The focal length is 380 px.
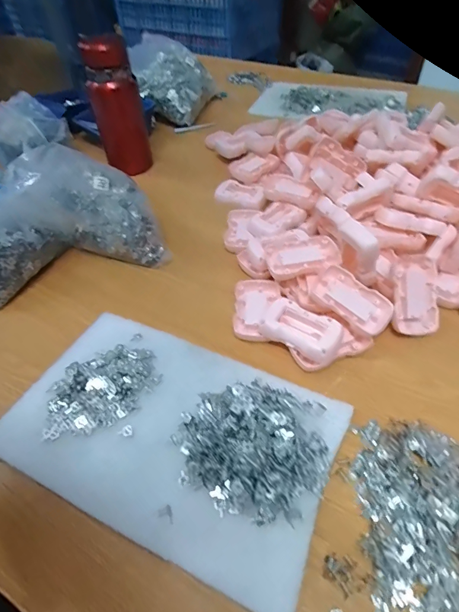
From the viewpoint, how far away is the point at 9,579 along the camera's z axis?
29.9 centimetres

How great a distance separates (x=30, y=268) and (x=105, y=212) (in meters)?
0.131

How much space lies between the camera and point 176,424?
356 millimetres

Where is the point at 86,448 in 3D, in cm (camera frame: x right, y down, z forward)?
(-13.4, 13.4, 35.6)

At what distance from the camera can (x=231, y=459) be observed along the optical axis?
31.6cm

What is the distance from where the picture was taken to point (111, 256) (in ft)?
1.794

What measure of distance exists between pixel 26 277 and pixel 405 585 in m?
0.533

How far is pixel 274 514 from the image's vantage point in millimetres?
303

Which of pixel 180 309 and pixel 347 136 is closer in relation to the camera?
pixel 180 309

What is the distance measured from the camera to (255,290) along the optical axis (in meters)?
0.482

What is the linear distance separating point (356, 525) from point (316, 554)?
41mm

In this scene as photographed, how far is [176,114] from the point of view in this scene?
0.847 metres

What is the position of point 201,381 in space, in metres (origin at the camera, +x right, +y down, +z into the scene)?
(-0.028, 0.077, 0.388)

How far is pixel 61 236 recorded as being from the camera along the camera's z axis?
0.551 meters

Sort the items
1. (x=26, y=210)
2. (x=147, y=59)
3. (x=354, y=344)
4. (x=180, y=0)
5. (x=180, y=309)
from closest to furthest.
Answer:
(x=354, y=344), (x=180, y=309), (x=26, y=210), (x=147, y=59), (x=180, y=0)

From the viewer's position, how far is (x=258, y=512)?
30.4cm

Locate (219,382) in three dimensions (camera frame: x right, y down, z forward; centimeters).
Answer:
(-1.1, 7.8, 38.8)

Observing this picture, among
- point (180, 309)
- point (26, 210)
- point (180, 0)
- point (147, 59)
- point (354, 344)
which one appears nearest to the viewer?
point (354, 344)

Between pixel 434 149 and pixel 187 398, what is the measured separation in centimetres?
53.5

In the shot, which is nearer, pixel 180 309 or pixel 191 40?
pixel 180 309

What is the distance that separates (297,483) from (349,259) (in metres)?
0.268

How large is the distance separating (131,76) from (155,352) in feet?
1.656

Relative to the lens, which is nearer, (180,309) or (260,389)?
(260,389)
